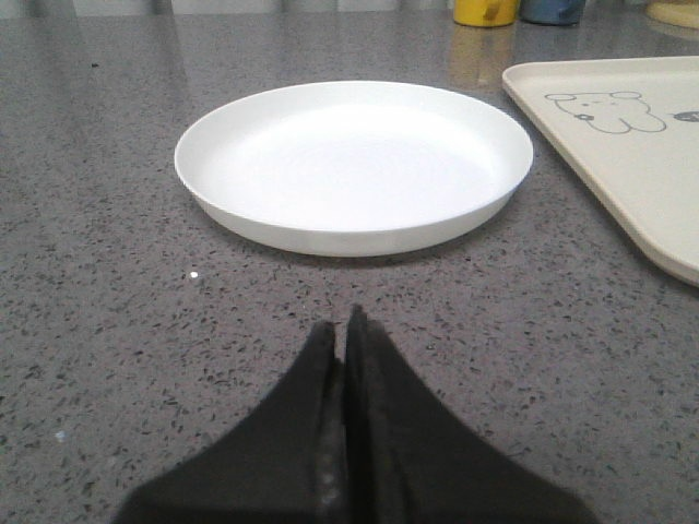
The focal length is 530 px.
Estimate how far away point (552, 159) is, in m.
0.312
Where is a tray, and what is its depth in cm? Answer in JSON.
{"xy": [619, 119], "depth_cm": 35.0}
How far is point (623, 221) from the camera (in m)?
0.235
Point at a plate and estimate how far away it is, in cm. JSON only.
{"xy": [353, 168], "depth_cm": 30.3}
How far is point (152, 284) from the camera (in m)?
0.218
